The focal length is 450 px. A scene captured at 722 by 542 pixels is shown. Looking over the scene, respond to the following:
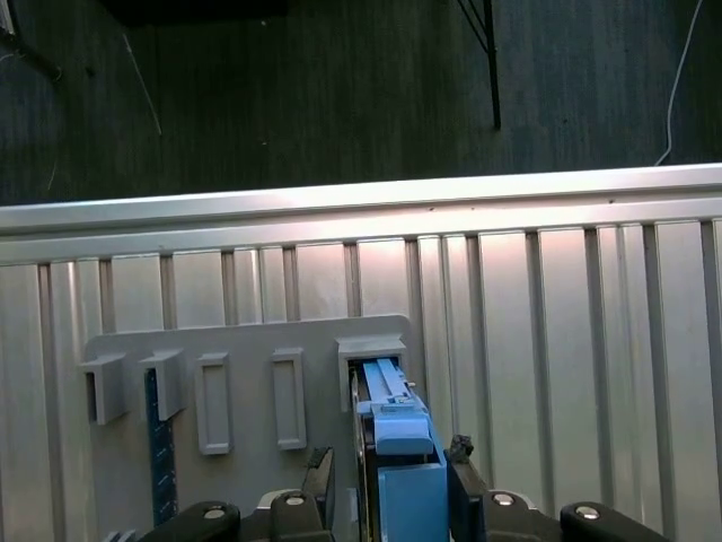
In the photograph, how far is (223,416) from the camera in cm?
27.1

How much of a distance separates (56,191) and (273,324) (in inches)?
43.18

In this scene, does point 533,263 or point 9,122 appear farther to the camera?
point 9,122

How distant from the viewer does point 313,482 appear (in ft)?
0.399

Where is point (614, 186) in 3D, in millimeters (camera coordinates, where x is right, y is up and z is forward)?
(168, 59, 293)

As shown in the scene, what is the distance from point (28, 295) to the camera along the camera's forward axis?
283mm

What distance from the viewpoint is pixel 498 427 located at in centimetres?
29.1

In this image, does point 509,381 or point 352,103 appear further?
point 352,103

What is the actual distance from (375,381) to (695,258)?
24.4 cm

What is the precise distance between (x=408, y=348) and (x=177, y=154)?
101.0cm

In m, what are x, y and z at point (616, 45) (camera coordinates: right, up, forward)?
(0.670, 0.604, 1.157)

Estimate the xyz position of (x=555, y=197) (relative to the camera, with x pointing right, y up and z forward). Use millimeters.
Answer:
(129, 52, 295)

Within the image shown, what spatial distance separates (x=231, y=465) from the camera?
0.278 metres

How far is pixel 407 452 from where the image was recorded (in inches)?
5.09

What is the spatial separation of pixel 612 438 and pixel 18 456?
0.385 meters

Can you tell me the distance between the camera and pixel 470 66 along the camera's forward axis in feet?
3.710

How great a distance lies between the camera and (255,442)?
278mm

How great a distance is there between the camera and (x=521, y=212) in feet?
0.963

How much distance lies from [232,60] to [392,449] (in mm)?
1192

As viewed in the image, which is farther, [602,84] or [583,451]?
[602,84]

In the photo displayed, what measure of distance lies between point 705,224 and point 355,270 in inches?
9.37
